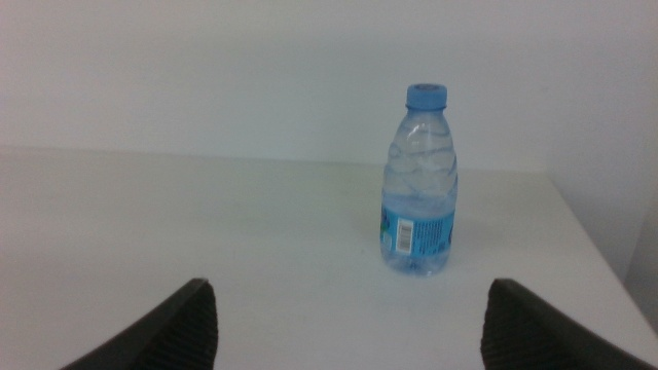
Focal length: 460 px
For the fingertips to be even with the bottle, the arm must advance 26.0 cm.
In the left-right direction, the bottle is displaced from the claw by 6.8 cm right.
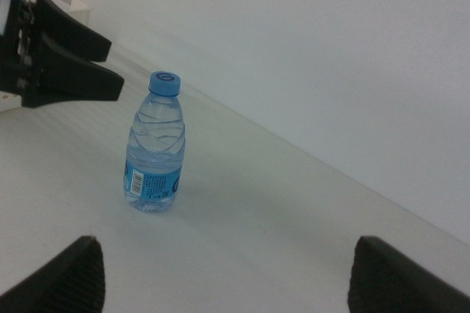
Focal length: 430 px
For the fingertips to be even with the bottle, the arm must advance 31.9 cm.
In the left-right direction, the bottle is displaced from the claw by 6.0 cm left.
